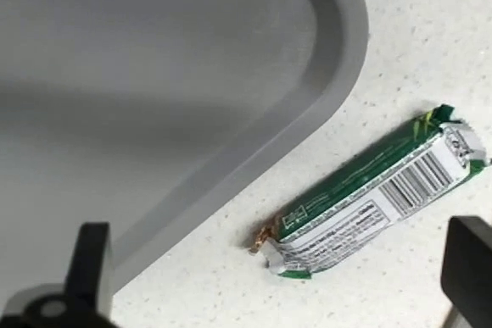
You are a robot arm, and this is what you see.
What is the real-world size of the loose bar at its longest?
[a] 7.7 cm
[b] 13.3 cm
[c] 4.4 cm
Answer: [b]
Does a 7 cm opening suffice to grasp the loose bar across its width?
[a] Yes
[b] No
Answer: [a]
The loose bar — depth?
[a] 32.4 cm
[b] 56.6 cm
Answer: [a]
